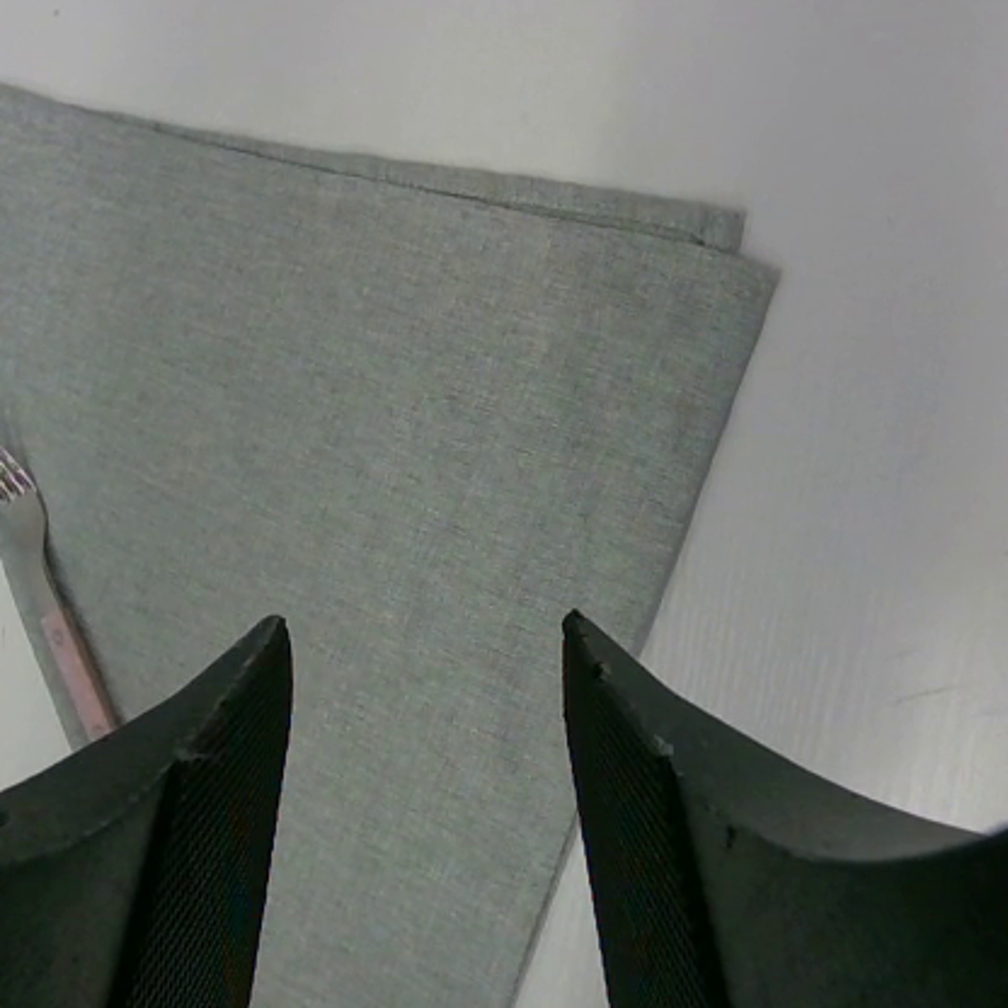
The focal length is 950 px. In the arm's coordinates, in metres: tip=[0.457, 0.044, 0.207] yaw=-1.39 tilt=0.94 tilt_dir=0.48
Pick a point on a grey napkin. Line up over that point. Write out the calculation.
Grey napkin: at (401, 408)
Spot straight below the gripper: (638, 562)
Error right in the picture ≈ -0.089 m
Error up in the picture ≈ 0.057 m
Picture right, in the arm's axes = (cos(yaw), sin(yaw)) = (cos(-1.39), sin(-1.39)) = (0.180, -0.984)
Picture up, in the arm's axes = (-sin(yaw), cos(yaw)) = (0.984, 0.180)
Move = error right × picture right + error up × picture up = -0.089 × (0.180, -0.984) + 0.057 × (0.984, 0.180) = (0.040, 0.098) m
Goal = tip + move = (0.457, 0.044) + (0.040, 0.098) = (0.497, 0.142) m
Length of the move = √(0.040² + 0.098²) = 0.106 m
Already lined up (within 0.02 m)? 0.106 ≥ 0.02, so no
